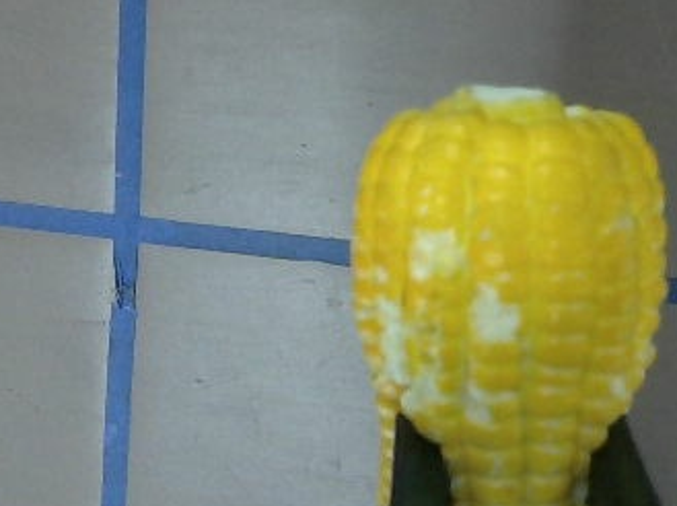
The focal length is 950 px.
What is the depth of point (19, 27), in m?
0.35
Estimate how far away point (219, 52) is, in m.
0.35
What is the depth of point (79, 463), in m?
0.38
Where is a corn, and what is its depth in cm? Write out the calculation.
Location: (507, 254)
Opposite edges: (365, 352), (653, 352)
Span in the image = 653 - 365 = 288 px
Real span ≈ 4.5 cm
Depth = focal length * real span / span in the image = 950 * 4.5 / 288 = 14.8 cm
